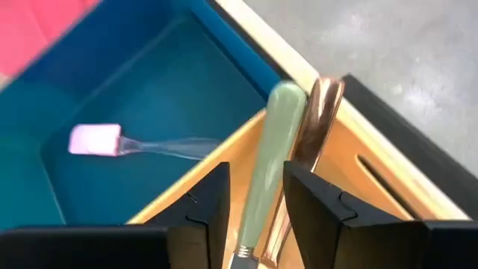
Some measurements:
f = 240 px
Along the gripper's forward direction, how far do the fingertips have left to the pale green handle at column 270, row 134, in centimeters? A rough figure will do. 2 centimeters
